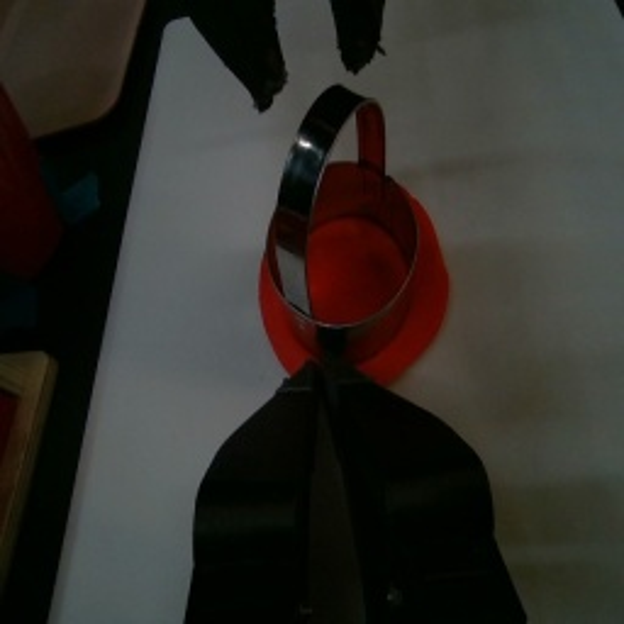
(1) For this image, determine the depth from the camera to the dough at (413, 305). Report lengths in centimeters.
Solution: 14.9 cm
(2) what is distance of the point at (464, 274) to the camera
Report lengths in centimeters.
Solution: 16.0 cm
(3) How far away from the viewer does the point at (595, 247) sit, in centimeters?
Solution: 15.3 cm
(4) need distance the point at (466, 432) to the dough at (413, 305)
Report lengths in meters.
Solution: 0.040 m
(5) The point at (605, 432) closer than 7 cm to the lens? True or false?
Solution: False
